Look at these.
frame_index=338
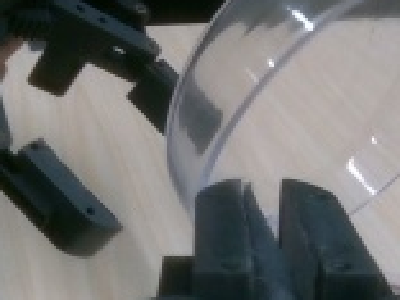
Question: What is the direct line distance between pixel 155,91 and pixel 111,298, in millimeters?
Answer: 96 millimetres.

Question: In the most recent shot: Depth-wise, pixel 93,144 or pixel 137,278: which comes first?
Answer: Pixel 137,278.

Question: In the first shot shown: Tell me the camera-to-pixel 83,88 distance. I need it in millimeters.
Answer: 402 millimetres.

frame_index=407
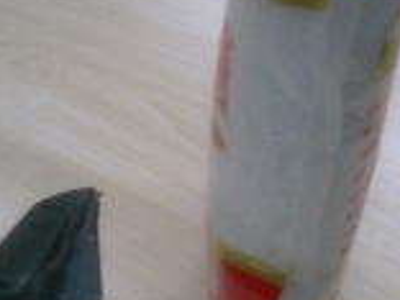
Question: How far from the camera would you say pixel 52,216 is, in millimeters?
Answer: 87 millimetres.

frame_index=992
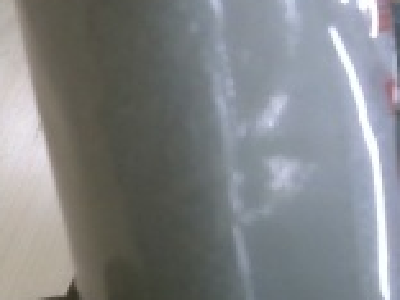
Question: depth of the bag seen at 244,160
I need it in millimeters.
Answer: 56 millimetres.

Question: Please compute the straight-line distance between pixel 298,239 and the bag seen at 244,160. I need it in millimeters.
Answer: 10 millimetres.

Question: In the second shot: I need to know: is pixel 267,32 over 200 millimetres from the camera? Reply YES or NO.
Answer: NO.

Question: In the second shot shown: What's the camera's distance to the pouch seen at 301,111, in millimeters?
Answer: 118 millimetres.

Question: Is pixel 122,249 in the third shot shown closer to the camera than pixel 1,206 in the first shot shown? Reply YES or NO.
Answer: YES.

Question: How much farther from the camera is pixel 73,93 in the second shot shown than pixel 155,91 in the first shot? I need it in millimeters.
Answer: 96 millimetres.

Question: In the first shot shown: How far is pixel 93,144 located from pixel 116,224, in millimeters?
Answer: 179 millimetres.

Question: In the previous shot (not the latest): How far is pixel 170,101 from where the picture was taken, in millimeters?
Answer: 329 millimetres.

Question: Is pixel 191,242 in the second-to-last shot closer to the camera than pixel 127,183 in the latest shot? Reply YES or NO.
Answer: NO.

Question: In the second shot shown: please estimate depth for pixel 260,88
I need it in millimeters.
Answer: 122 millimetres.

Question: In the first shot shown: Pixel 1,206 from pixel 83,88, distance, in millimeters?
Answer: 131 millimetres.

